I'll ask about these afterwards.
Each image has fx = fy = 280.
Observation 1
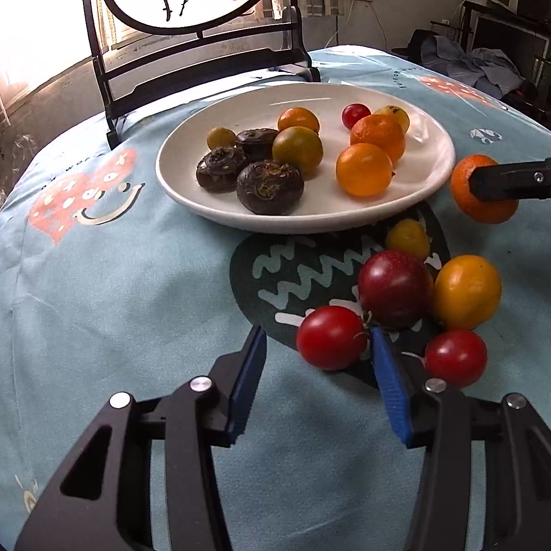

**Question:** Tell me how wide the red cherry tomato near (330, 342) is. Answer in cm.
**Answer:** 3.2

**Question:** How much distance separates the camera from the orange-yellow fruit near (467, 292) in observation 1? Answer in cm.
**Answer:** 12.2

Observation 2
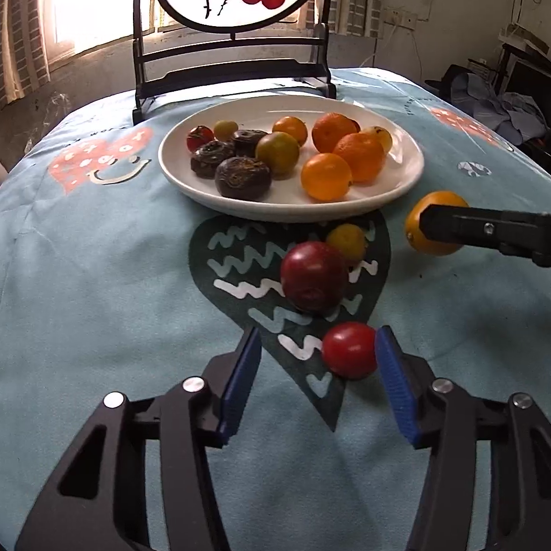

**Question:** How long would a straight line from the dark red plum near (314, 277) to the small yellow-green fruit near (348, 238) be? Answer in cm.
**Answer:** 4.5

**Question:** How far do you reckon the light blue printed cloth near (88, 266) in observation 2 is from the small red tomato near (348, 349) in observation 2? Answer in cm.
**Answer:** 19.0

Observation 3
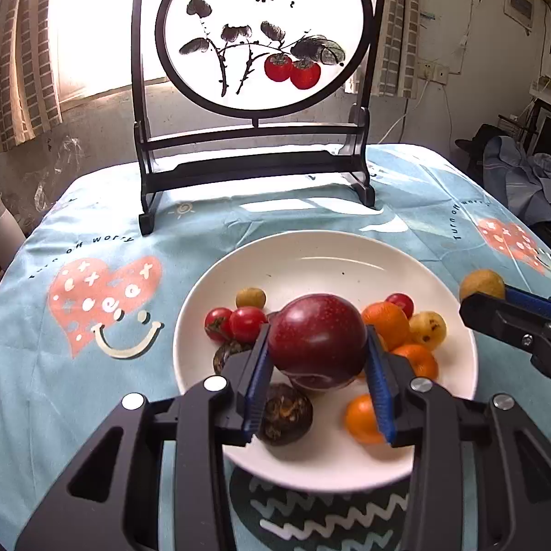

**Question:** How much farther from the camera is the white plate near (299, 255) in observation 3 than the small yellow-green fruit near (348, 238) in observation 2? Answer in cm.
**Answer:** 12.8

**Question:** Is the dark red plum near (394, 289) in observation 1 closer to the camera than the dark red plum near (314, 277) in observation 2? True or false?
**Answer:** True.

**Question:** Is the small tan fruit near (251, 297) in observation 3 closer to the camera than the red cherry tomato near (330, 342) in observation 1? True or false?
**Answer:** False.

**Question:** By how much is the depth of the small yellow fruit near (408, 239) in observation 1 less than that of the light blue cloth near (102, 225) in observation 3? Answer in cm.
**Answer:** 18.0

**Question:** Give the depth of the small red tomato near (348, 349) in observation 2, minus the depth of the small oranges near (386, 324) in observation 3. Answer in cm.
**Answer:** -8.7

